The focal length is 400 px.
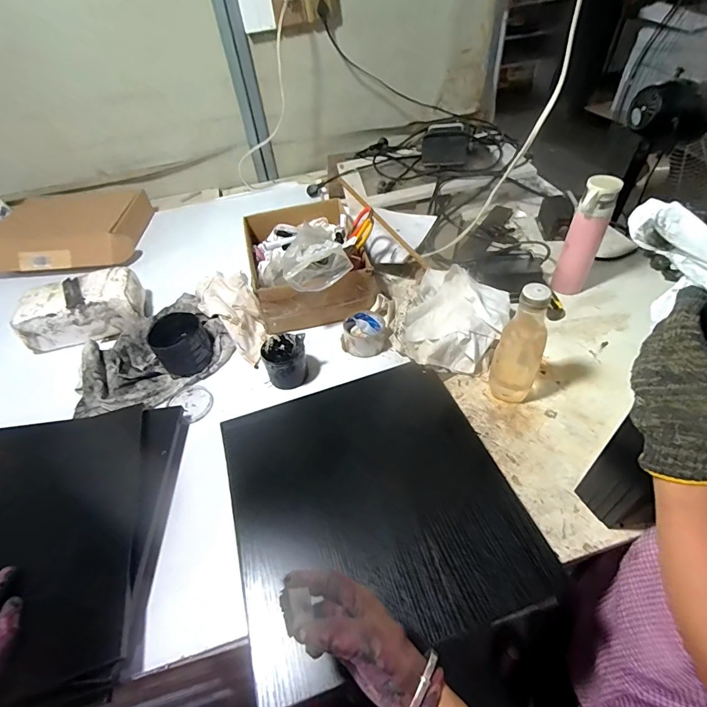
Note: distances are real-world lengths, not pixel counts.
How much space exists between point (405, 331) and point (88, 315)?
711 mm

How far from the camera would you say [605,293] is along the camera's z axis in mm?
914

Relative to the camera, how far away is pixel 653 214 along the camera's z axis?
0.562 meters

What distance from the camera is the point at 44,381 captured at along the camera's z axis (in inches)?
63.32

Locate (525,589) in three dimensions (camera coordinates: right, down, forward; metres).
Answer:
(0.204, 0.279, 0.472)

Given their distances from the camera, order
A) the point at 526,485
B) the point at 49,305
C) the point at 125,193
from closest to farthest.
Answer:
the point at 526,485
the point at 49,305
the point at 125,193

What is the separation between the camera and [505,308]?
2.525 ft

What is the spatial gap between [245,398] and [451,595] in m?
0.484

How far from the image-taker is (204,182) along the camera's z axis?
1491 mm

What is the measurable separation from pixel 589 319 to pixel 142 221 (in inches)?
51.60

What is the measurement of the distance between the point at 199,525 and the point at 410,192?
39.28 inches

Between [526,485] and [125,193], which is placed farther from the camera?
[125,193]

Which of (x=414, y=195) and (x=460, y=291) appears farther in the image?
(x=414, y=195)

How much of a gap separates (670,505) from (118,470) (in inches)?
29.15

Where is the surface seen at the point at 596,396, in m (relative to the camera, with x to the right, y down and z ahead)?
(0.433, 0.077, 0.709)

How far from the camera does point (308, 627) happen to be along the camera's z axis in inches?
13.99

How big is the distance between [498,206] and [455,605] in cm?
109.6

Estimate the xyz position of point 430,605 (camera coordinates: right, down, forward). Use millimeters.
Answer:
(91, 299, 472)

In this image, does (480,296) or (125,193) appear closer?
(480,296)

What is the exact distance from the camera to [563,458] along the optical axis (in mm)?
633

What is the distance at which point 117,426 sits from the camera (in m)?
0.718

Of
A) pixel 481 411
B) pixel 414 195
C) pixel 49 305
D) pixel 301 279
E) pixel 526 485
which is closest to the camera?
pixel 526 485

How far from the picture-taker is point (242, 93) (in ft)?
4.112
